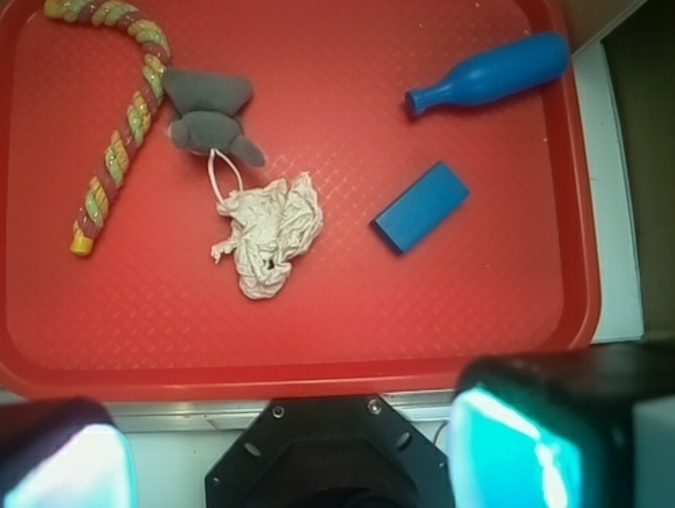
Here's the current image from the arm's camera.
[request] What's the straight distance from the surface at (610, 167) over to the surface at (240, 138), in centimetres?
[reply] 26.6 centimetres.
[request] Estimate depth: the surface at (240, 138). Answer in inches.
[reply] 10.6 inches.
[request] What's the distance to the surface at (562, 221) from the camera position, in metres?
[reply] 0.318 metres.
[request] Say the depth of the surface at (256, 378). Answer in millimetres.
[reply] 275 millimetres.
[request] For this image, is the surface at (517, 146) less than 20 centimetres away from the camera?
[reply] No.
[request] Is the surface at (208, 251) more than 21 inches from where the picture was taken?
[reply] No.
